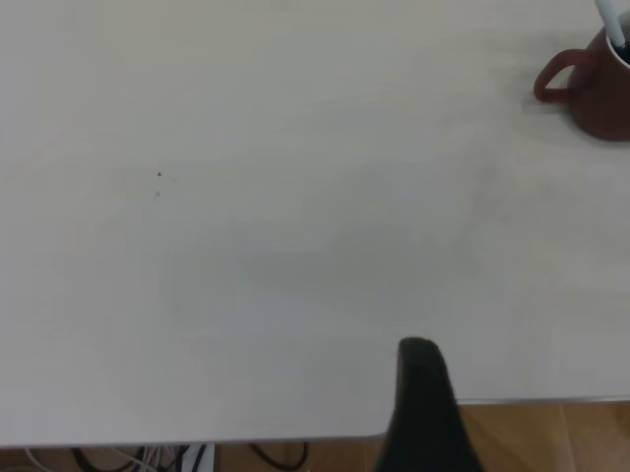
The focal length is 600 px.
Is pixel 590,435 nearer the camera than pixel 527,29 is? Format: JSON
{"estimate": false}
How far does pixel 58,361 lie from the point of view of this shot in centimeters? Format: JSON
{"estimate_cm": 48.2}
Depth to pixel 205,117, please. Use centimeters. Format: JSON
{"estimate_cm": 58.1}
